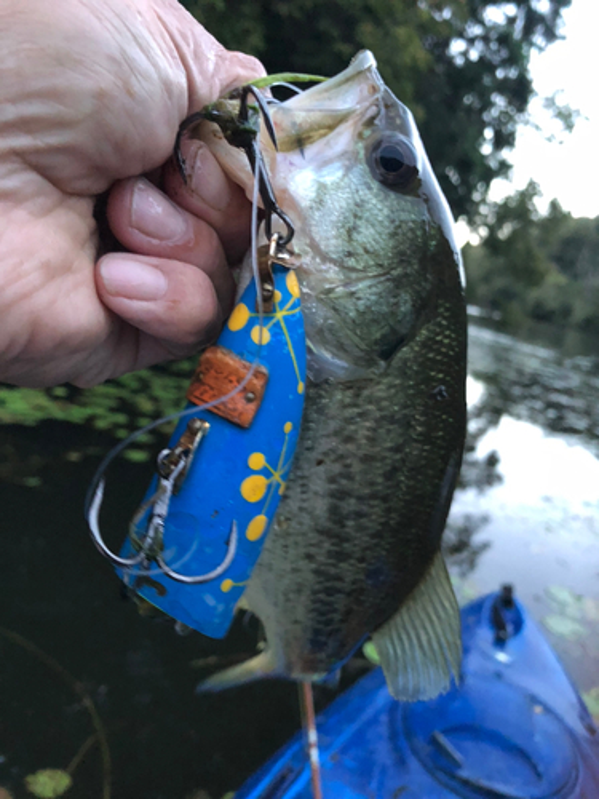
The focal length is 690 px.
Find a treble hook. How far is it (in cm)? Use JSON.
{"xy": [160, 510], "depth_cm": 14.4}
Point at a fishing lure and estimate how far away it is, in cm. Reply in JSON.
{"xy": [226, 427], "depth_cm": 14.6}
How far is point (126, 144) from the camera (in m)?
0.160
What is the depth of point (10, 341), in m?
0.159
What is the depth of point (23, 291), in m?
0.155
